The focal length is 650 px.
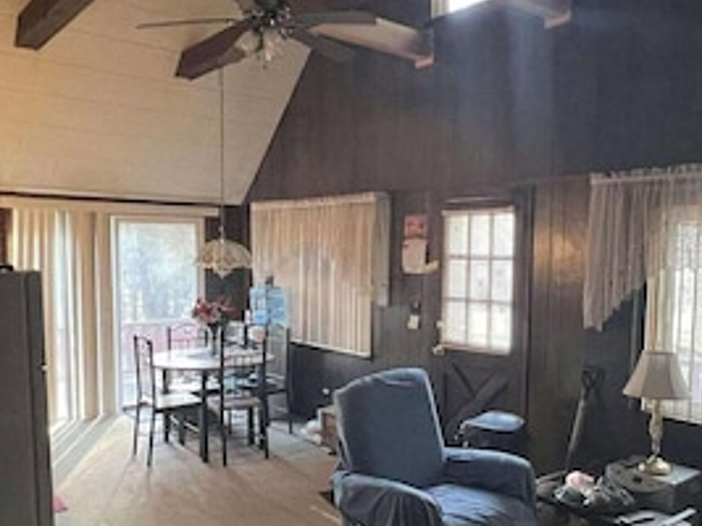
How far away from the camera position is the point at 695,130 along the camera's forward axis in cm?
324

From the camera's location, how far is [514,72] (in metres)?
4.17

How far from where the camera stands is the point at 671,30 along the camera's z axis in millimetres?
3356

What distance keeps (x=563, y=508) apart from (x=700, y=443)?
0.94 meters

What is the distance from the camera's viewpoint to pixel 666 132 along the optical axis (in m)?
3.36

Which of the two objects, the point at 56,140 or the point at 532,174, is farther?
the point at 56,140

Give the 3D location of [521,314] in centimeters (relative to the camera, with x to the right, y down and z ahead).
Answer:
(113, 35, 414)

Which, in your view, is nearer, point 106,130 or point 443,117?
point 443,117

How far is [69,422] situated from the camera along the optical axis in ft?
20.3

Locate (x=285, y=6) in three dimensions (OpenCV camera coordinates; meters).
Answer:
(-0.31, -1.28, 3.46)

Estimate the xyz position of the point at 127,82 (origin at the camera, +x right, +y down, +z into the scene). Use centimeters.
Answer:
(-168, -136, 535)

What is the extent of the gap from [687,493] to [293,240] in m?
4.16

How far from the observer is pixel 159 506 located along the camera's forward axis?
4111mm

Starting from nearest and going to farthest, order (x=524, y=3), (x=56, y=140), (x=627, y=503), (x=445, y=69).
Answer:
(x=627, y=503)
(x=524, y=3)
(x=445, y=69)
(x=56, y=140)

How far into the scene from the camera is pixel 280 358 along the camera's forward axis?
641cm

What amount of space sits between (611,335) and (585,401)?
0.41 m

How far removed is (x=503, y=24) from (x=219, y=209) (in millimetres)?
3666

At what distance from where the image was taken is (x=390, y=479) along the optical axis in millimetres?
2968

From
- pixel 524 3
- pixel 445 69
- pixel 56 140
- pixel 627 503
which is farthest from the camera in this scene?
pixel 56 140

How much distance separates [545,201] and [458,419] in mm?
1666

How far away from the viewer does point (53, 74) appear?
5.06m

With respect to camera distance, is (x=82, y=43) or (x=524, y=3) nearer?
(x=524, y=3)

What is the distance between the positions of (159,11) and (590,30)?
299cm
